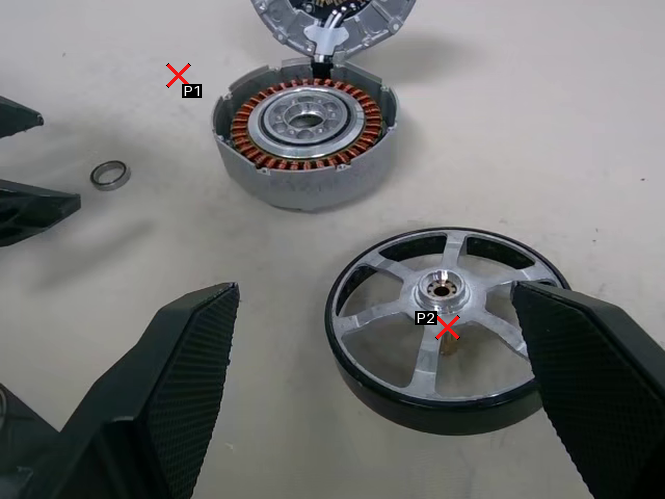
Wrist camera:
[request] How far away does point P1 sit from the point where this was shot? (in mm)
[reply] 282 mm
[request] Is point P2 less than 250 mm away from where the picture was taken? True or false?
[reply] true
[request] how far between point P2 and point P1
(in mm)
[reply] 252 mm
